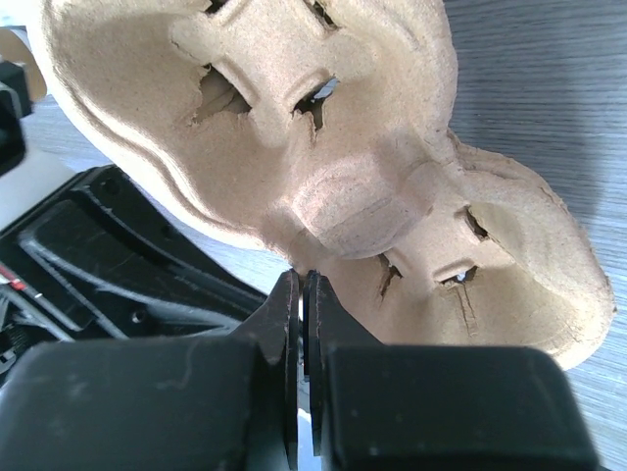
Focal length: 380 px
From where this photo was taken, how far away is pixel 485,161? About 12.1 cm.
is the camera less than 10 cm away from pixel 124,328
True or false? False.
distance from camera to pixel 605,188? About 16.4 cm.
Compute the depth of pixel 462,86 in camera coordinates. About 17.5 cm.
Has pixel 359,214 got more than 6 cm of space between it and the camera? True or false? True.
